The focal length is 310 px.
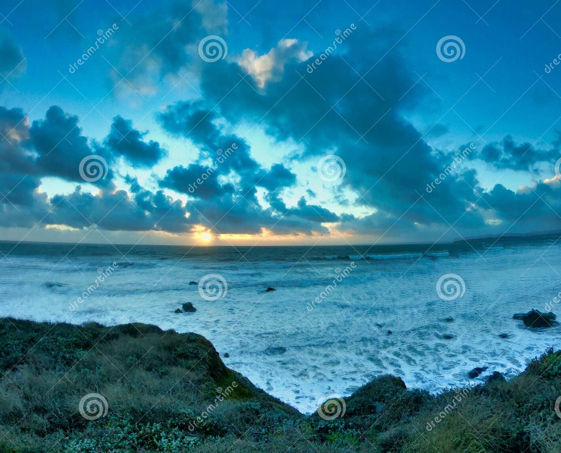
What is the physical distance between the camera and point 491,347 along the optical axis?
15.2 meters

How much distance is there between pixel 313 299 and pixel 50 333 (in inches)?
797

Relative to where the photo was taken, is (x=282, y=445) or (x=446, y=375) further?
(x=446, y=375)

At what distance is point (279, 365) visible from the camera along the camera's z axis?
14.1m

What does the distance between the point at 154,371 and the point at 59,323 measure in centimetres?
820

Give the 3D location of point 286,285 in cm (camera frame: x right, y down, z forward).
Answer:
(60, 676, 3549)

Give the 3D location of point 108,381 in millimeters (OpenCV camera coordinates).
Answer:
(-4299, 3880, 7606)

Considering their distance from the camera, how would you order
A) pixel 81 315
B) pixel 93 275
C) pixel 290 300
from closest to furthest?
pixel 81 315, pixel 290 300, pixel 93 275

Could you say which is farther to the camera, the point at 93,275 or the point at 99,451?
the point at 93,275

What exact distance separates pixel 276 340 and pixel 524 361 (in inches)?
439

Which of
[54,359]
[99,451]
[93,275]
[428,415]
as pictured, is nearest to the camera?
[99,451]

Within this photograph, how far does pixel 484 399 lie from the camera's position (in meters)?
5.29

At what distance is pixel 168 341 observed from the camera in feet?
38.2

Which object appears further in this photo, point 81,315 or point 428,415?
point 81,315

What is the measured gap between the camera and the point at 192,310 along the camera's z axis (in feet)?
77.9

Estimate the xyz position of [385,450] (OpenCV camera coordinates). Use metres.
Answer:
(1.55, 3.31, 4.56)

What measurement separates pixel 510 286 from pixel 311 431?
1290 inches

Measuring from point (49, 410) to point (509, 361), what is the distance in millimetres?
15932

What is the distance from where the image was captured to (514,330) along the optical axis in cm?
1768

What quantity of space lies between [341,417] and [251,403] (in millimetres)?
2046

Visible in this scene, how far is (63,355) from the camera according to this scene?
9.08 metres

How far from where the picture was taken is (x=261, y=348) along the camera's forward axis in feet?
52.9

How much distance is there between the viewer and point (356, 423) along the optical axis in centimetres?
626
